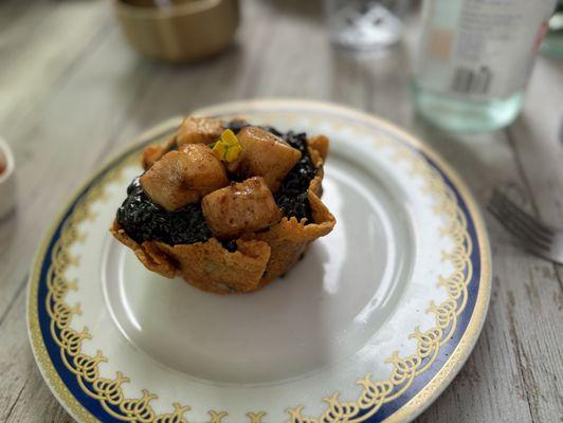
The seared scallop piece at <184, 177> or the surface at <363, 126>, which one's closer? Going with the seared scallop piece at <184, 177>.
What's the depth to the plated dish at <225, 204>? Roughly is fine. 35cm from the camera.
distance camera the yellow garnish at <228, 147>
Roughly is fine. Somewhere near 36cm.
